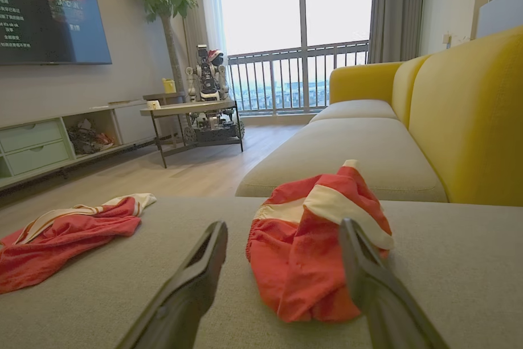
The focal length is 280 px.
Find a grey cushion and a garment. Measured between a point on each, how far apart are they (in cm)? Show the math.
Grey cushion: pixel (373, 141), depth ≈ 106.7 cm
Garment: pixel (292, 248), depth ≈ 27.0 cm
Gap across the image ≈ 44.6 cm
Depth gap = 106.7 - 27.0 = 79.7 cm
Total distance = √(gap across the image² + depth gap²) = √(44.6² + 79.7²) = 91.3 cm
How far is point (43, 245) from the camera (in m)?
0.39
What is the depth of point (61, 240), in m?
0.40
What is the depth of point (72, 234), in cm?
41.2
